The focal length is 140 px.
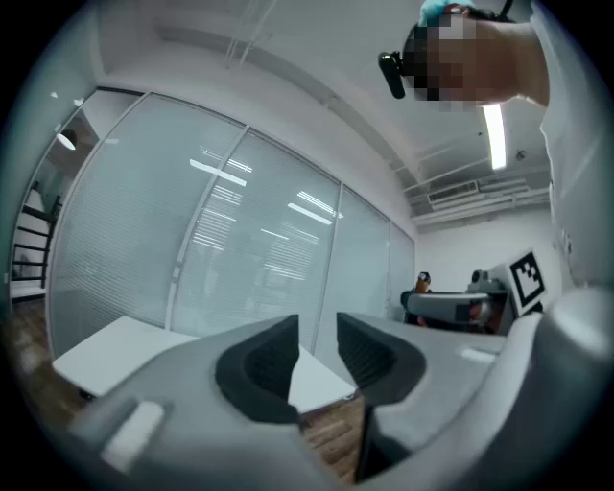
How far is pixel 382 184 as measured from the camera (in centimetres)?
225.0

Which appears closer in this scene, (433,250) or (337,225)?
(337,225)

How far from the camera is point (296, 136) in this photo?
1389mm

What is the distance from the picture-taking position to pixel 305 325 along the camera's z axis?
1.210 meters

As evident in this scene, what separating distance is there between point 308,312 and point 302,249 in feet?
1.884

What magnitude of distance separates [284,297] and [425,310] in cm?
113.4

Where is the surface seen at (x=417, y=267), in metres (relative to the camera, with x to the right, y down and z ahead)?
(2.362, 0.499, 2.720)

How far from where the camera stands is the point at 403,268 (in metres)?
2.374

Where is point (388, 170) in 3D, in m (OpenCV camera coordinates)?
(1.548, -1.468, 2.477)

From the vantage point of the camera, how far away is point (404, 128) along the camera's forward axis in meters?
1.624

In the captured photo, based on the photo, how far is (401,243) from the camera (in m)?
2.406

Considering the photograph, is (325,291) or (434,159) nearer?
(325,291)

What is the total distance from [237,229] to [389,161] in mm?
2969

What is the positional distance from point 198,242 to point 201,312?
48.1cm

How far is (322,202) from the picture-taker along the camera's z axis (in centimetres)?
149.4

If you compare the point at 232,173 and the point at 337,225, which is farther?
the point at 337,225

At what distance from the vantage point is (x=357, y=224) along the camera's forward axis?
68.59 inches
